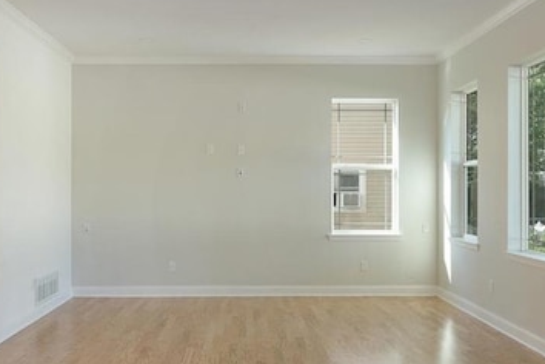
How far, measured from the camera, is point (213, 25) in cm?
524

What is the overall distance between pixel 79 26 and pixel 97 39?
0.46 m

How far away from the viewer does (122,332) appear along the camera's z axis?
4876mm

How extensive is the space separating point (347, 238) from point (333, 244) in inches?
7.0

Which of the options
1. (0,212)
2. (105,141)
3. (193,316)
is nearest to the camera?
(0,212)

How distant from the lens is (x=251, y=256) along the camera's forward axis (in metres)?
6.61

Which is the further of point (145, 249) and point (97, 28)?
point (145, 249)

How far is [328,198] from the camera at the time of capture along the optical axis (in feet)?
21.9

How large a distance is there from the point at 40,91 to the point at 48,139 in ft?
1.69

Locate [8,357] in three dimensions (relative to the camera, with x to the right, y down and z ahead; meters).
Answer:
(-1.99, 1.32, 4.14)

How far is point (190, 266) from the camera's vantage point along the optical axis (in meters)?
6.58

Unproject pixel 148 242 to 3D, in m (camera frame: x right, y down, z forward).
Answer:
(-1.46, 0.71, 6.55)

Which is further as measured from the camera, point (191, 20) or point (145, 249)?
point (145, 249)

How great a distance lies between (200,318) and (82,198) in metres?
2.20

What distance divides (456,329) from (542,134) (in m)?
1.83

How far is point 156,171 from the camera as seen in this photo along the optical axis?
21.5ft

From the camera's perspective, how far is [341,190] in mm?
6797

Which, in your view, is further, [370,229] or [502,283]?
[370,229]

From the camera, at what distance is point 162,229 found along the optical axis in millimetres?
6551

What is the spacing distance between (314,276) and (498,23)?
3.32m

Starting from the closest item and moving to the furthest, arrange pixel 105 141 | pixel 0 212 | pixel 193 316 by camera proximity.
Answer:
pixel 0 212 → pixel 193 316 → pixel 105 141

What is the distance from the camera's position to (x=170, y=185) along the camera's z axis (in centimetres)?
657

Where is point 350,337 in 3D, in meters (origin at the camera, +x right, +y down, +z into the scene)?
(0.66, 1.31, 4.79)
